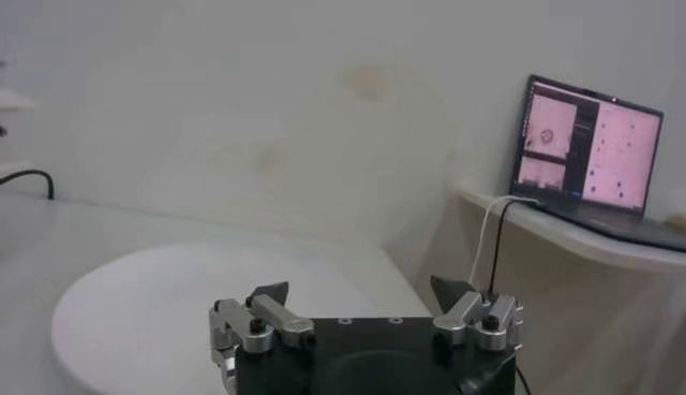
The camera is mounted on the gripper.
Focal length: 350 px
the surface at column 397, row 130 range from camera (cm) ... 71.1
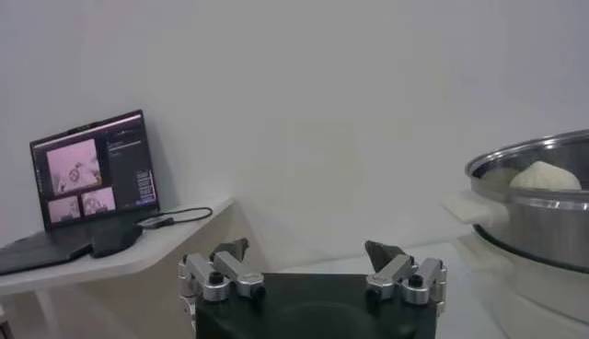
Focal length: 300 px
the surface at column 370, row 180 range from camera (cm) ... 69.1
